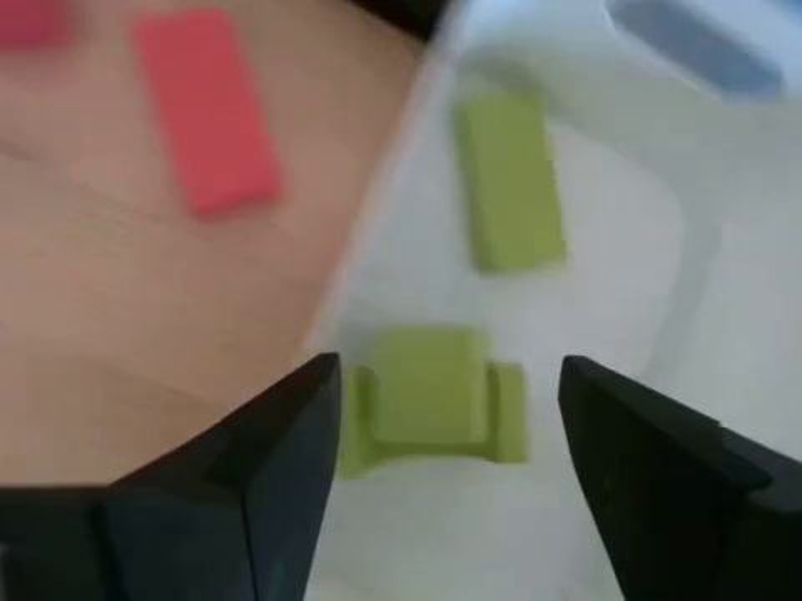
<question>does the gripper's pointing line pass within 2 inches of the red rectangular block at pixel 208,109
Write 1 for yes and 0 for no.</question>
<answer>0</answer>
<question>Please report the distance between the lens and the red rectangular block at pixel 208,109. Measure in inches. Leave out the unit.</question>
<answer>6.7</answer>
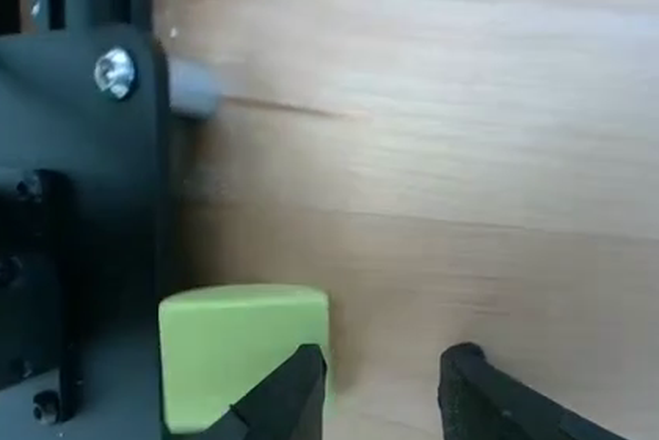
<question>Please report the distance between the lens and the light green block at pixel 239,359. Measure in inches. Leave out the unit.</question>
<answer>4.1</answer>
